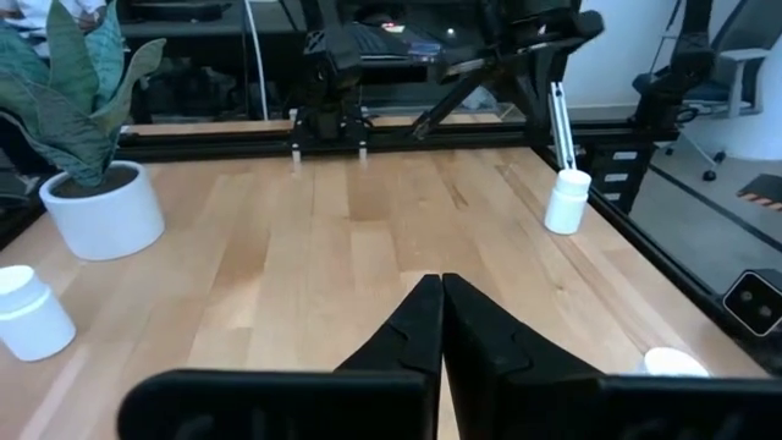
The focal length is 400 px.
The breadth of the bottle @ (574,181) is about 39 millimeters.
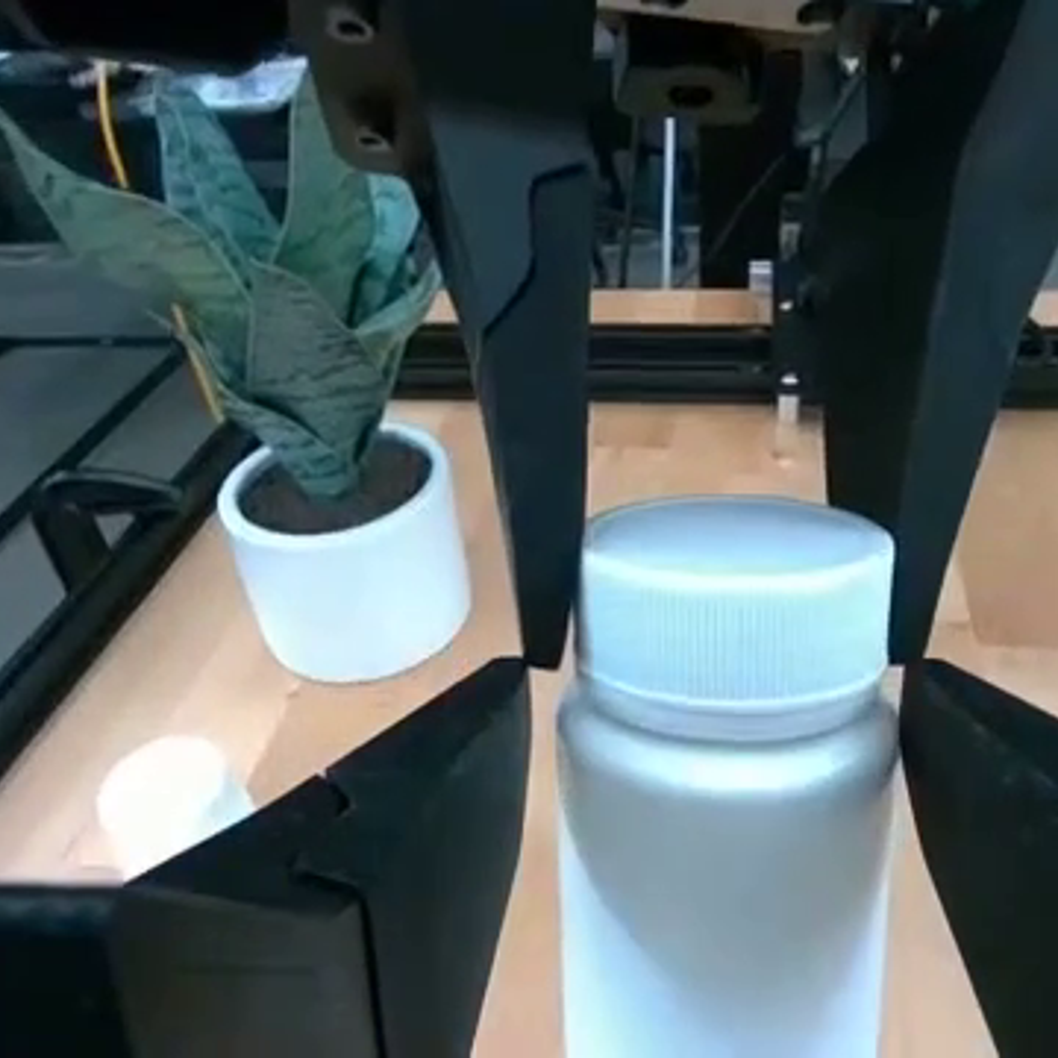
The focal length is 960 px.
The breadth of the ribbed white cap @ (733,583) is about 33 millimeters.
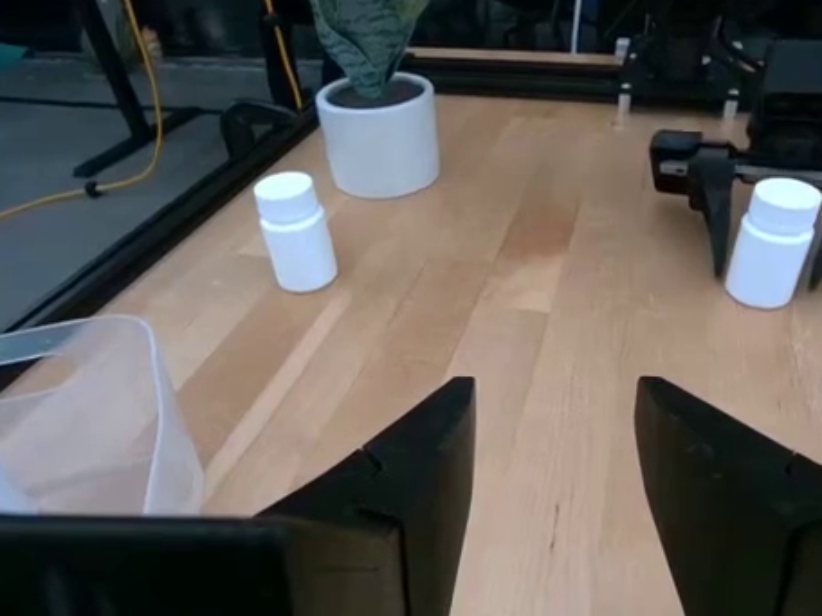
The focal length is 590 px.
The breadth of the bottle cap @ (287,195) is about 34 millimeters.
